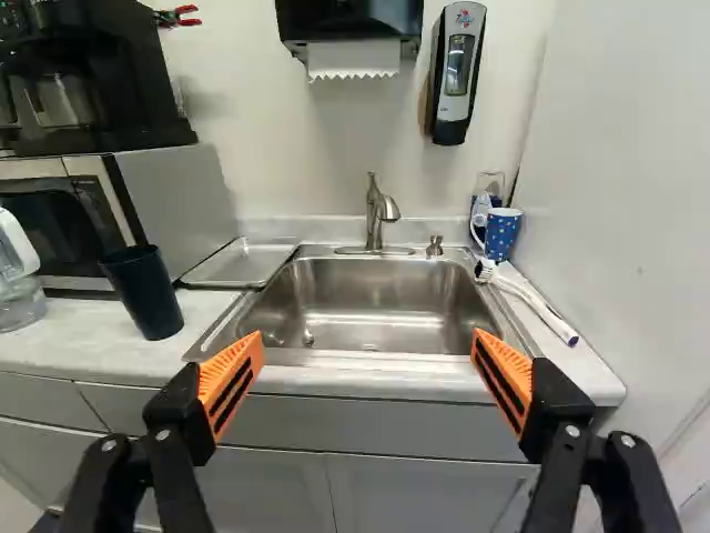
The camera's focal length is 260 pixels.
[request] So is the sink at (372, 298) further from the camera than 20 inches, would you say? (Y/N)
[reply] Y
[request] From this vantage point, how far off is pixel (634, 288)?
[reply] 15.3 inches
[request] please estimate depth for the dark cup at (145, 291)
[reply] 18.1 inches
[request] Using depth, how far is pixel (393, 304) from the dark cup at (145, 291)?
[reply] 24.9 inches
[request] is pixel (94, 195) behind pixel (328, 493) depth-wise
(Y/N)
[reply] N
[request] Distance to pixel (493, 272) exceeds distance to pixel (89, 172) by how much?
[reply] 7.0 inches
[request] Next, the distance between the sink at (372, 298) and pixel (89, 172).
[reply] 28.1 inches
[request] Let me know the depth of pixel (393, 304).
[reply] 34.4 inches
